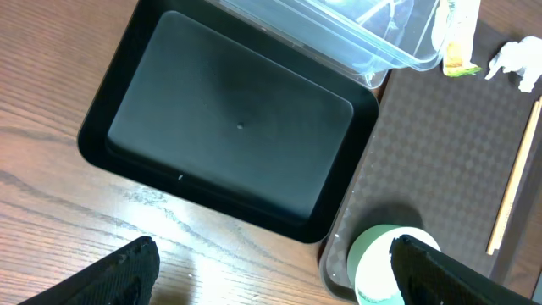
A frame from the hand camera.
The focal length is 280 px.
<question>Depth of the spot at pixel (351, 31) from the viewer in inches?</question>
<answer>The camera is 9.7 inches from the spot at pixel (351, 31).</answer>
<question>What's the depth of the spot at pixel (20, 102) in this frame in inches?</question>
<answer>Its depth is about 10.7 inches.</answer>
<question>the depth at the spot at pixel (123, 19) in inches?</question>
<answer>The spot at pixel (123, 19) sits about 11.3 inches away.</answer>
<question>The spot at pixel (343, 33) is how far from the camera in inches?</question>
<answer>I'd say 10.2 inches.</answer>
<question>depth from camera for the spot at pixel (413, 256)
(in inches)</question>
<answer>Estimated at 3.0 inches.</answer>
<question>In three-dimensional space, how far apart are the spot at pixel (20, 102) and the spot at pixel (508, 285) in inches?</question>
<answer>My estimate is 27.0 inches.</answer>
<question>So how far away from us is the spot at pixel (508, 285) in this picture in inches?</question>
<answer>Its depth is about 16.6 inches.</answer>
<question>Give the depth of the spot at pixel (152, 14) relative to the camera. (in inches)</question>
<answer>11.3 inches from the camera.</answer>
